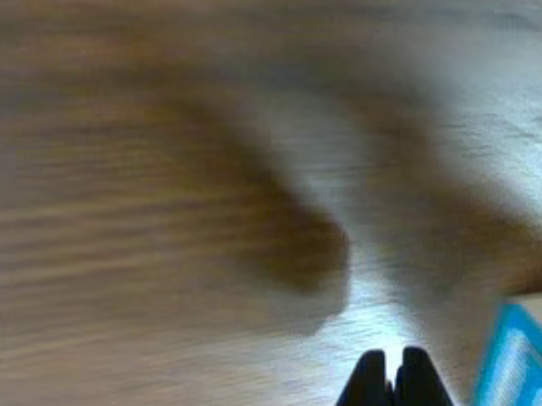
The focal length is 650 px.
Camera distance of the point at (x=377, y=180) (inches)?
It's about 3.7in away.
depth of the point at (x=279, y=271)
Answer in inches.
I'd say 3.8in.
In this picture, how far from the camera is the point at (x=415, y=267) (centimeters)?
10.4cm.
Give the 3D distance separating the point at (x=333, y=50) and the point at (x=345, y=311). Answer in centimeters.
Roughly 4.3cm.
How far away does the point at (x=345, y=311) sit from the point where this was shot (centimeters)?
10.4cm or so.
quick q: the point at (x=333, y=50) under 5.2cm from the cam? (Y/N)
N.
